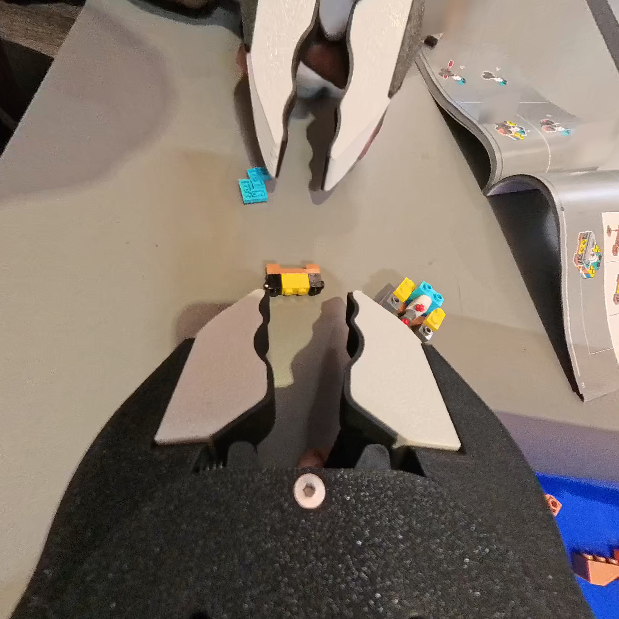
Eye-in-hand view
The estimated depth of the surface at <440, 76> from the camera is 0.25 m.
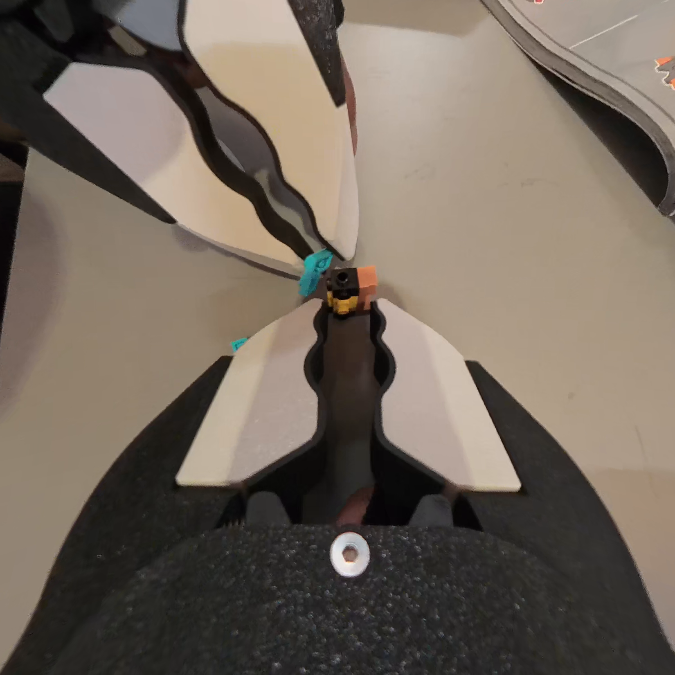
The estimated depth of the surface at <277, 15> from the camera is 0.08 m.
